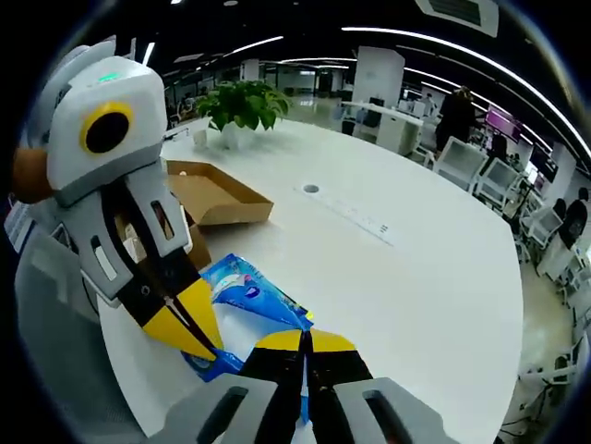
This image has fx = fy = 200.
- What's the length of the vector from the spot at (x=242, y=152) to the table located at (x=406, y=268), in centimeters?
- About 68.8 centimeters.
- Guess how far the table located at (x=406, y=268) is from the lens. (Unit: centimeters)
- About 33.6 centimeters.
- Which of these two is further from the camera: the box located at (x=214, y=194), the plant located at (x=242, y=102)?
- The plant.
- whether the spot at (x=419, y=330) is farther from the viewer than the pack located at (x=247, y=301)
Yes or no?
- Yes.
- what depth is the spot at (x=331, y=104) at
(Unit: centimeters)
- About 452.4 centimeters.
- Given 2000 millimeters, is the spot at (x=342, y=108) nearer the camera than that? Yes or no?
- No.
